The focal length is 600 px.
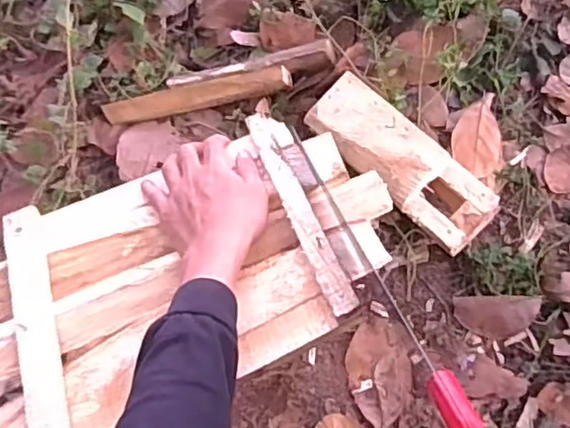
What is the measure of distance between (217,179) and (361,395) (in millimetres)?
340

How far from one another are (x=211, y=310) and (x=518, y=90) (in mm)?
536

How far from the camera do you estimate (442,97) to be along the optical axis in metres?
0.801

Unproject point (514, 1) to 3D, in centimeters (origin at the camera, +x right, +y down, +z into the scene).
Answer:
(34.1, -31.6, 81.9)

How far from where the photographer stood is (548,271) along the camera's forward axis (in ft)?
2.334

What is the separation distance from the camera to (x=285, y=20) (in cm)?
87.4

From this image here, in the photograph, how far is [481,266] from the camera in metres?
0.739

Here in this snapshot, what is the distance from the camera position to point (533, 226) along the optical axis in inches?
28.95

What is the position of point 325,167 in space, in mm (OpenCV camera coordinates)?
(43, -48, 604)

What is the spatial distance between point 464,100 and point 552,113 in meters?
0.123

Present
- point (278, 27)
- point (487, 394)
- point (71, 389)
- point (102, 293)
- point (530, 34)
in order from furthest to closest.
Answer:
1. point (278, 27)
2. point (530, 34)
3. point (487, 394)
4. point (102, 293)
5. point (71, 389)

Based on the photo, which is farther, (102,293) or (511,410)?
(511,410)

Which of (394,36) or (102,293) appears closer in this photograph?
(102,293)

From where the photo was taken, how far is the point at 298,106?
855 millimetres

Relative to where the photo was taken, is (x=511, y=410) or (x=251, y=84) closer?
(x=511, y=410)

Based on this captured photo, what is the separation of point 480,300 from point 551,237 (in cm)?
12.4

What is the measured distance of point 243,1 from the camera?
2.928 ft

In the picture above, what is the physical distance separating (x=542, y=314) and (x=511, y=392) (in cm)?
10.2

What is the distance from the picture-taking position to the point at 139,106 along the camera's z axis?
2.964ft

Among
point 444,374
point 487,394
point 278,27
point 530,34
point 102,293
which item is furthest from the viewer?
point 278,27

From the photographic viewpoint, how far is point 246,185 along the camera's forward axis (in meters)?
0.585

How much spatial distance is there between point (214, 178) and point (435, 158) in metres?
0.288

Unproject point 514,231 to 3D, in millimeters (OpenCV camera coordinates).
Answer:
(301, 23, 744)
